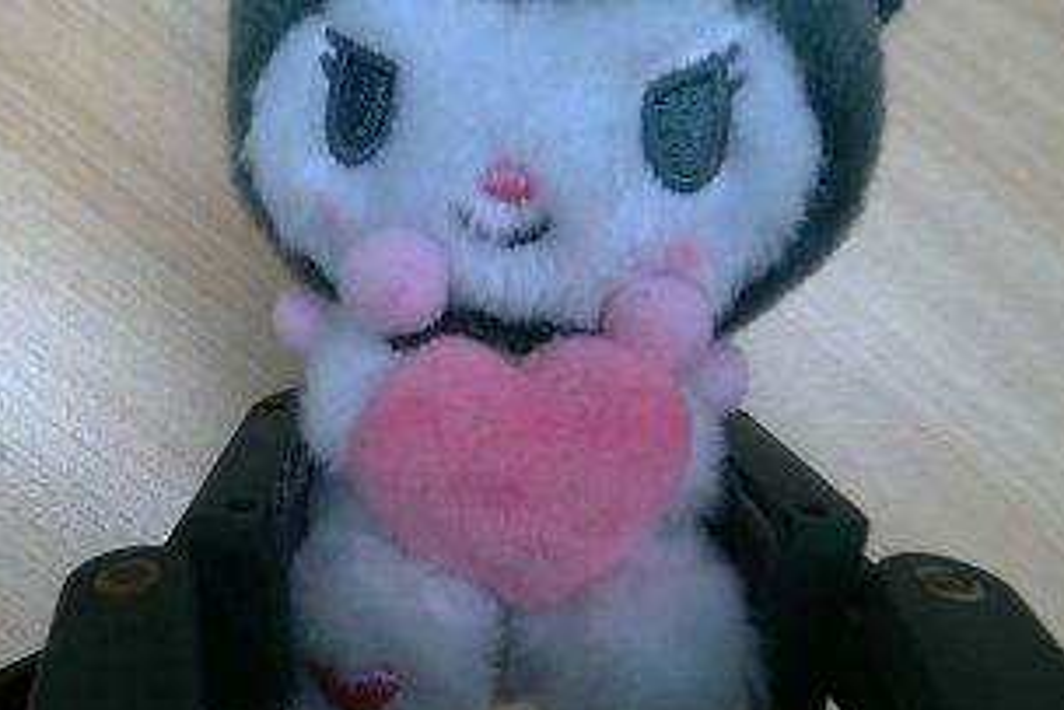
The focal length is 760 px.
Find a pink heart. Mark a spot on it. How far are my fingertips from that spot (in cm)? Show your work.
Where the fingertips would meet: at (489, 463), depth ≈ 11.2 cm
Pink heart: at (516, 459), depth ≈ 5.9 cm
Ahead = object depth − fingertip depth = 5.9 − 11.2 = -5.3 cm
Right of the fingertips ≈ -0.2 cm
Down from the fingertips ≈ -0.3 cm
Straight-line distance = √(ahead² + right² + down²) = √((-5.3)² + (-0.2)² + (-0.3)²) = 5.3 cm
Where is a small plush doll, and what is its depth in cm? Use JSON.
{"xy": [558, 176], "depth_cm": 5.9}
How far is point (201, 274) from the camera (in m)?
0.120
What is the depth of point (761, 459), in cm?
8.3
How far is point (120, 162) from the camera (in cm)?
11.9
